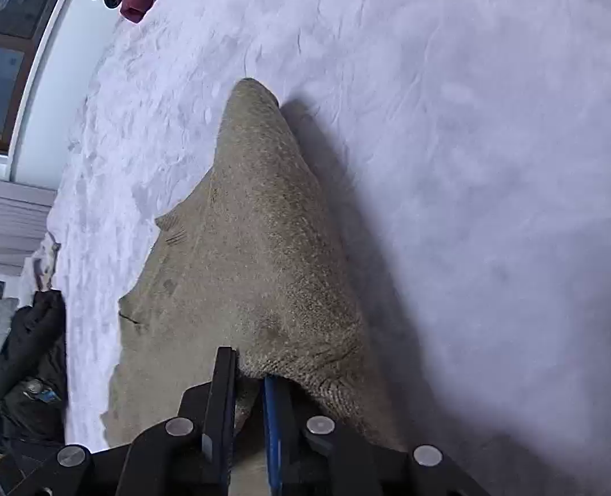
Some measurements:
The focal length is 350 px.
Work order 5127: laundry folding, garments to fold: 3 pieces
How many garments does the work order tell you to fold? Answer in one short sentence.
The work order says to fold 3 pieces.
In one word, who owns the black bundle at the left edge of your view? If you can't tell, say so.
Unknown
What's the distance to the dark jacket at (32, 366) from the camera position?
Approximately 56.7 centimeters.
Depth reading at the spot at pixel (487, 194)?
Approximately 9.8 centimeters.
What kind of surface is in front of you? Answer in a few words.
A pale, soft, fuzzy blanket
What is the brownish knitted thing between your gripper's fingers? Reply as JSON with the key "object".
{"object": "sweater"}
